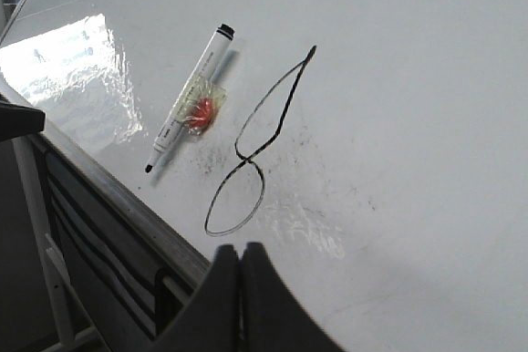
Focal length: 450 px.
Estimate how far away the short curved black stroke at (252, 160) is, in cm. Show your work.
True size ≈ 13.1 cm
Opposite edges: (223, 234), (288, 71)
Apparent size = sqrt((288 - 223)^2 + (234 - 71)^2) = 175 px
Depth = focal length * true size / apparent size = 450 * 13.1 / 175 = 33.7 cm
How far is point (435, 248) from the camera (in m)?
0.227
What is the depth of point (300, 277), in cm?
26.9
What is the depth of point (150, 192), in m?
0.390
